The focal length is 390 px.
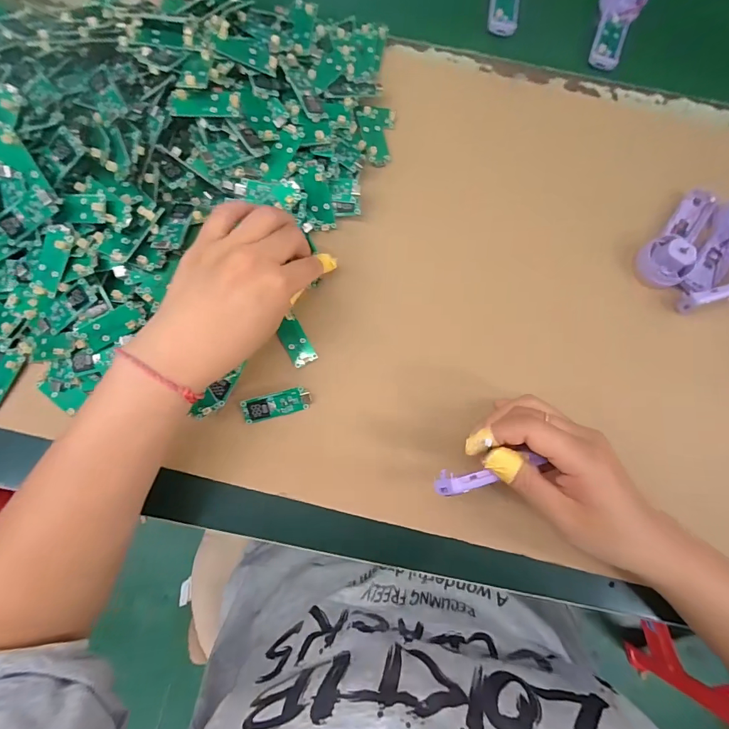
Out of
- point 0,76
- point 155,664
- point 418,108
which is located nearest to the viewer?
point 0,76

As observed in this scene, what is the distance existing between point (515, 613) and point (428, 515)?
12.1 centimetres

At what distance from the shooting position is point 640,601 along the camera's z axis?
0.891 feet

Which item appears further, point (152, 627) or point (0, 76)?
point (152, 627)

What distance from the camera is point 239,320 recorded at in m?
0.238

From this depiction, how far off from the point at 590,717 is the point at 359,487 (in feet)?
0.600

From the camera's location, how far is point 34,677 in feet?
0.661

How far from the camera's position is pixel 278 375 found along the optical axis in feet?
1.010

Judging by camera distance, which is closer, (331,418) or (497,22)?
(331,418)

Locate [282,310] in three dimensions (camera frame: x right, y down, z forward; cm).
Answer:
(-5.2, -3.5, 25.2)

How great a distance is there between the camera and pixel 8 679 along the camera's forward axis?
0.195 m

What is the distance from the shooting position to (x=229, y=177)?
29.4cm

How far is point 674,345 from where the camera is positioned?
0.313m

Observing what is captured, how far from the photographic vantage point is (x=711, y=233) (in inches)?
12.29

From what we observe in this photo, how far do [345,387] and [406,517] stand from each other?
107mm

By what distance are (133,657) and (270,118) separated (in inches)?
43.16

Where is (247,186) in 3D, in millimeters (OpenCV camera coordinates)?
(-87, -134, 294)

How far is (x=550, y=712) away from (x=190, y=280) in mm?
321

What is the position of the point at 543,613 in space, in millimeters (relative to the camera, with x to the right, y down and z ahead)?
(173, 239, 374)

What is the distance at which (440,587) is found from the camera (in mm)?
331

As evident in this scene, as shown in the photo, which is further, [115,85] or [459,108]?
[459,108]

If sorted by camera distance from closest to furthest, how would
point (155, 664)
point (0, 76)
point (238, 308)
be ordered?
1. point (238, 308)
2. point (0, 76)
3. point (155, 664)

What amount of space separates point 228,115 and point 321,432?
0.240 metres
